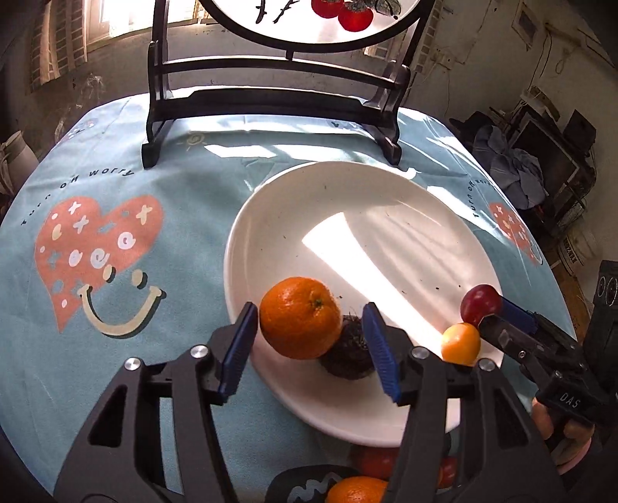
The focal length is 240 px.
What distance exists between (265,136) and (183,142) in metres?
0.109

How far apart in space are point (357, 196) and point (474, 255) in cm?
14.8

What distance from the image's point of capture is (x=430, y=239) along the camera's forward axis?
0.237 m

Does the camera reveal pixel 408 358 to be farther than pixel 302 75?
No

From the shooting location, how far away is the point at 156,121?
0.218 m

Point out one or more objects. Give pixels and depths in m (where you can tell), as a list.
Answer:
- dark container [305, 488]
- tablecloth [116, 186]: 0.187 m
- small orange fruit [460, 343]: 0.138 m
- white plate [386, 201]: 0.251 m
- plum [481, 306]: 0.148 m
- orange mandarin [299, 317]: 0.107 m

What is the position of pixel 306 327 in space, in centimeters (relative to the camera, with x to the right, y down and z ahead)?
(-0.1, 3.8, 10.6)

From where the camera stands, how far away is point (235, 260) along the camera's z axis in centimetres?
14.4

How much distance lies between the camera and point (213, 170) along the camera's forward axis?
0.225m

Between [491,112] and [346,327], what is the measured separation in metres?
1.507

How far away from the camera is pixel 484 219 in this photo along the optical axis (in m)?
0.286

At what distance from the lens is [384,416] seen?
0.388 ft

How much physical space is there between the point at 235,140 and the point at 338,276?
0.699 ft

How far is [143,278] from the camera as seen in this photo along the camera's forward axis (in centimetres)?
14.9

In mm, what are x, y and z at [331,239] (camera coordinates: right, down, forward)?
(19, -5, 206)

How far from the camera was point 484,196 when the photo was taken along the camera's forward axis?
327 mm

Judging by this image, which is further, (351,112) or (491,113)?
(491,113)

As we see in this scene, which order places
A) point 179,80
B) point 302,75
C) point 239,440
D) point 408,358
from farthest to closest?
point 302,75 > point 179,80 > point 239,440 > point 408,358
